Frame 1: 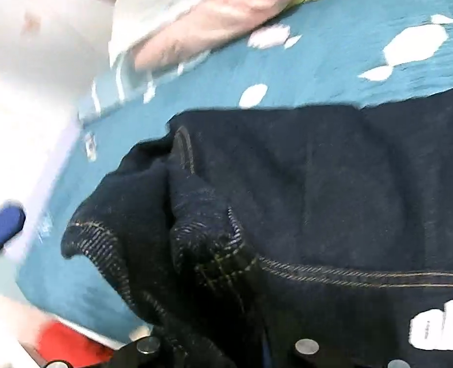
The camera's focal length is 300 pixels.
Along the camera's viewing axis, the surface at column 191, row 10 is 0.535 m out.
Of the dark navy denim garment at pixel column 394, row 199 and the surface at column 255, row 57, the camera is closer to the dark navy denim garment at pixel column 394, row 199.
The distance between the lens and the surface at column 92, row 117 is 0.815 m.
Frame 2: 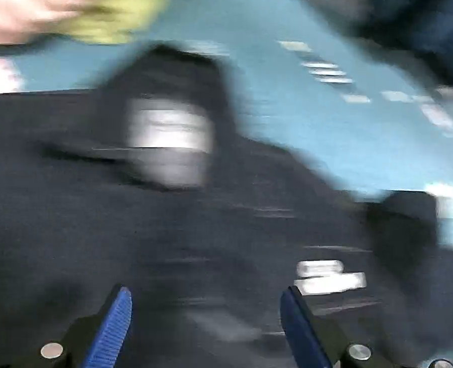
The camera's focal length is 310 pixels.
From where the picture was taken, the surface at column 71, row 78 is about 0.240 m away.
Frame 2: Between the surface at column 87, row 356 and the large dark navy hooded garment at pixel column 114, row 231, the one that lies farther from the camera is the large dark navy hooded garment at pixel column 114, row 231.
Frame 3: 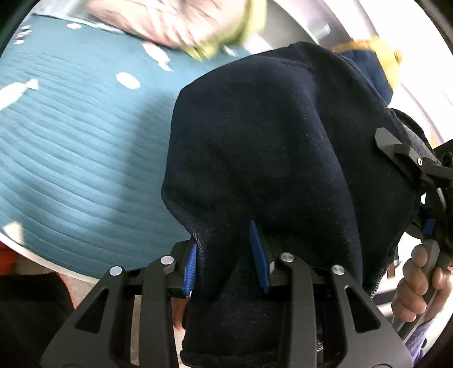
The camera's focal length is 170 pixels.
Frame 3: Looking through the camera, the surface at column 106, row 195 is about 0.172 m away.
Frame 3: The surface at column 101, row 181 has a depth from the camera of 0.173 m.
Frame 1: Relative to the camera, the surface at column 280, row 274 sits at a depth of 0.205 m.
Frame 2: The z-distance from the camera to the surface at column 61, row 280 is 0.154 m.
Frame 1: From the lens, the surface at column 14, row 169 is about 0.651 m away.
